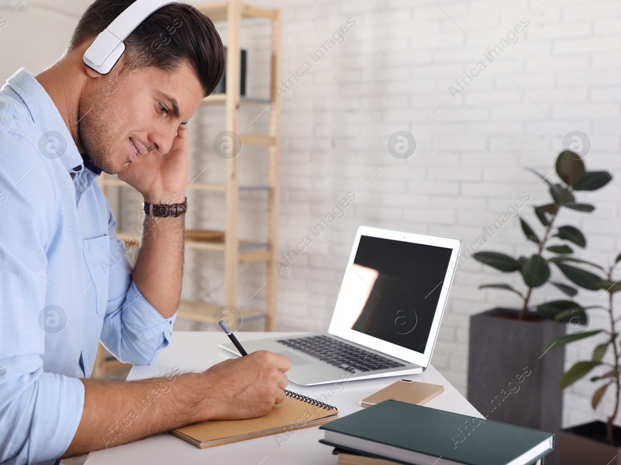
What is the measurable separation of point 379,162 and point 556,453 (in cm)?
155

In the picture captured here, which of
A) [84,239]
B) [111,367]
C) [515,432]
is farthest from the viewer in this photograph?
[111,367]

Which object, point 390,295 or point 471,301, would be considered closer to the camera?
point 390,295

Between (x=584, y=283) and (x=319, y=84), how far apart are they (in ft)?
5.73

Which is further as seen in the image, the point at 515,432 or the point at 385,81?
the point at 385,81

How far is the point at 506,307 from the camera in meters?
2.54

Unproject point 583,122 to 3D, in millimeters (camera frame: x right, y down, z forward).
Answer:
(1140, -459, 2436)

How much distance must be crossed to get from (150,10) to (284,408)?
75 centimetres

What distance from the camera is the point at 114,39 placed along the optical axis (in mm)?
1035

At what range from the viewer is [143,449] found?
84 cm

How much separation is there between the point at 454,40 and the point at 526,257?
1060 millimetres

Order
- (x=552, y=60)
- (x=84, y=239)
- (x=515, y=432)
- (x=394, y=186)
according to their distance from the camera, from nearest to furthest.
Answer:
(x=515, y=432) → (x=84, y=239) → (x=552, y=60) → (x=394, y=186)

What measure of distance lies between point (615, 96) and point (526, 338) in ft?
3.45

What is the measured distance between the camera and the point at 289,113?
3306 millimetres

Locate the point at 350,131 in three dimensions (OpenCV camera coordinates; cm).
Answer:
(21, -53, 310)

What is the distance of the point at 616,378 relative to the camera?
85.8 inches

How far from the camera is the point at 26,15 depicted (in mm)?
3292

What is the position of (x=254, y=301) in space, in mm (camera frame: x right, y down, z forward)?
(-329, 409, 3458)

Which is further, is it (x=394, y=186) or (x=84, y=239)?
(x=394, y=186)

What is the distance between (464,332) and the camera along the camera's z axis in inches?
109

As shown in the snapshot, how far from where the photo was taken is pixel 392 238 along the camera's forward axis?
1380 millimetres

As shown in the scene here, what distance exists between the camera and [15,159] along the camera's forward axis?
0.85 metres

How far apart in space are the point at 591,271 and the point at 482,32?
1.16 metres
